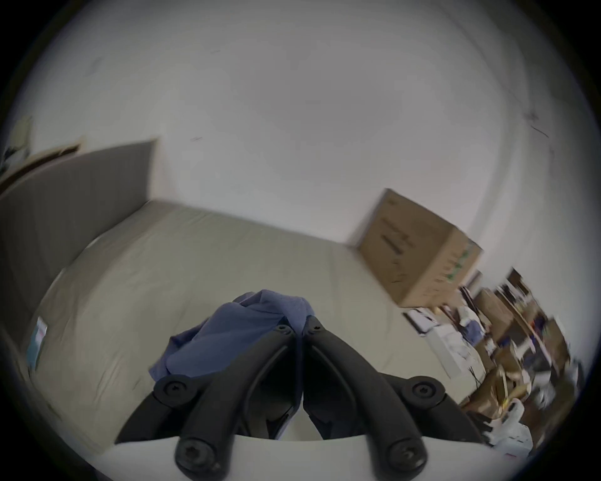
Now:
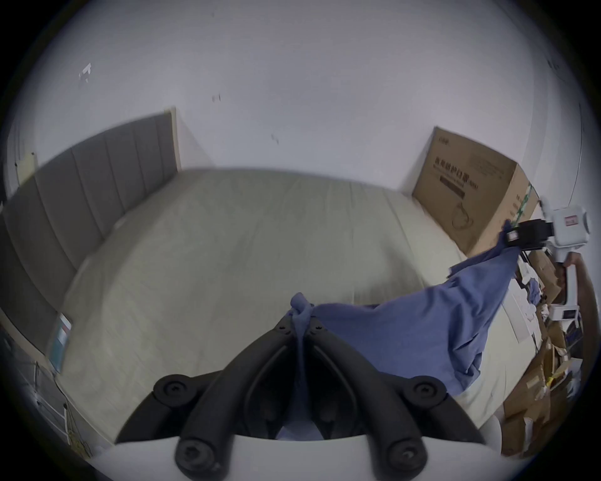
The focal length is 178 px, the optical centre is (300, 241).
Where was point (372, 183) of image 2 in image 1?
[320, 236]
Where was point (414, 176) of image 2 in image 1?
[361, 231]
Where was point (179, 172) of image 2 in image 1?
[149, 202]
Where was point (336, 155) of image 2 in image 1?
[290, 209]
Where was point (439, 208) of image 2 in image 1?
[379, 262]
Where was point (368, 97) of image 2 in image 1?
[326, 160]
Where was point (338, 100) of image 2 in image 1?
[298, 161]
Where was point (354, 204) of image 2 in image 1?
[296, 258]
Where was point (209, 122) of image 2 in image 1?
[184, 160]
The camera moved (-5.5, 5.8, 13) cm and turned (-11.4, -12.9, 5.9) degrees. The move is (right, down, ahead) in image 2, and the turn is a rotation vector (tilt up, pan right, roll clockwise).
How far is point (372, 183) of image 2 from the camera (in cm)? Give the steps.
Match in image 1: (320, 236)
Lens distortion: too large to triangulate
Estimated depth: about 100.4 cm
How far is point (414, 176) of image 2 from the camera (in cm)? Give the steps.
Match in image 1: (361, 231)
Lens distortion: too large to triangulate
Estimated depth: about 95.8 cm
